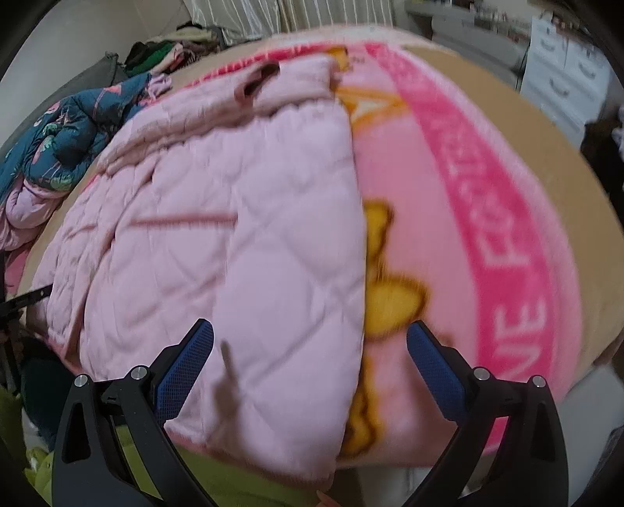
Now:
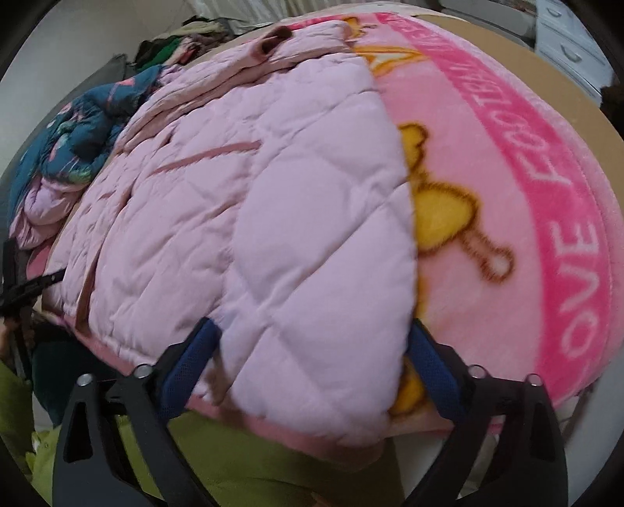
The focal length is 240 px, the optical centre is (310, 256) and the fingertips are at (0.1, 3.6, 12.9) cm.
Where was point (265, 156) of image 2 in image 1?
[241, 237]
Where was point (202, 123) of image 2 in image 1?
[183, 170]
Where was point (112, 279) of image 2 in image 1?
[105, 332]
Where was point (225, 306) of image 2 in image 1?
[209, 376]
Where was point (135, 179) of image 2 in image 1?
[117, 221]
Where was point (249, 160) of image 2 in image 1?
[226, 238]
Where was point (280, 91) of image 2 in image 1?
[260, 147]
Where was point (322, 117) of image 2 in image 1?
[295, 200]
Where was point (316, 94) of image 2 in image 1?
[293, 163]
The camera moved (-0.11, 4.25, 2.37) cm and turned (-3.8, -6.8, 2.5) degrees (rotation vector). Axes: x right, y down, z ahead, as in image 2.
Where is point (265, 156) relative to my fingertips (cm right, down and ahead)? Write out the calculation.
Same point in image 1: (241, 237)
Lens distortion: too large to triangulate
Depth ≈ 14.2 cm
Right of the camera ≈ -2.8 cm
Down from the camera ≈ -6.4 cm
Offset = (right, down, depth) - fingertips = (-2.8, -6.4, 14.2) - (0.1, 3.6, 12.9) = (-2.9, -10.0, 1.3) cm
Would the fingertips close on that exact spot? no
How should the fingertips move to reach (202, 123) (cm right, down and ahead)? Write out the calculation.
Same point in image 1: (183, 170)
Lens distortion: too large to triangulate
Depth ≈ 22.7 cm
Right of the camera ≈ -12.4 cm
Down from the camera ≈ -15.4 cm
Offset = (right, down, depth) - fingertips = (-12.4, -15.4, 22.7) - (0.1, 3.6, 12.9) = (-12.5, -19.0, 9.8) cm
Would the fingertips close on that exact spot? no
